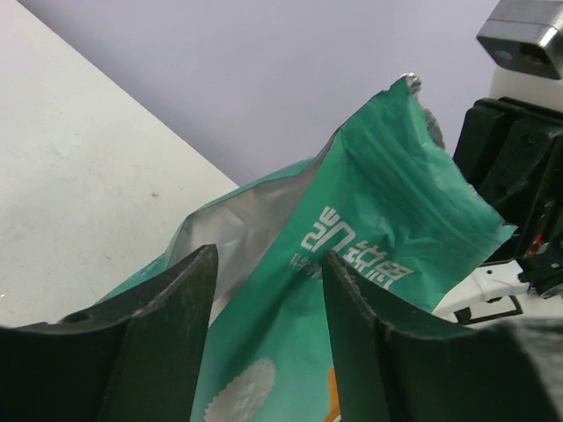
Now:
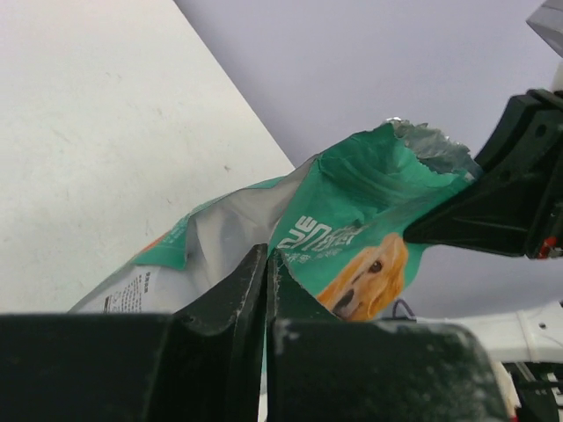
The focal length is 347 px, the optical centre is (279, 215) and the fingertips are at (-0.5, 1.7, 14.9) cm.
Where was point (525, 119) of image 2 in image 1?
[499, 131]
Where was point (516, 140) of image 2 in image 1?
[496, 153]
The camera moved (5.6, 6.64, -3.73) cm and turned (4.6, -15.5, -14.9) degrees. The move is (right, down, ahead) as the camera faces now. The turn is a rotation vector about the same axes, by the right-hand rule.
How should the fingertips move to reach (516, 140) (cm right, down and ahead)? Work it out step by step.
Same point in image 1: (496, 153)
Lens distortion: small
Without the rotation = (496, 153) rotated by (-4.6, 15.5, 14.9) degrees = (663, 255)
Disparity in x = 663 - 516 = 147 px
Pixels from centre = 663 - 279 = 384 px
Depth = (focal length * move right - pixels from centre * move ahead) / disparity = (347 * 5.6 - 384 * (-3.73)) / 147 = (1943.2 - (-1432.32)) / 147 = 3375.52 / 147 = 23.0 cm
Right of the camera ~ 16.0 cm
Down from the camera ~ -5.0 cm
From the fingertips = (right, down, depth) - fingertips = (16.0, -5.0, 23.0) - (-0.5, 1.7, 14.9) = (16.5, -6.7, 8.1) cm
Between the fingers? no
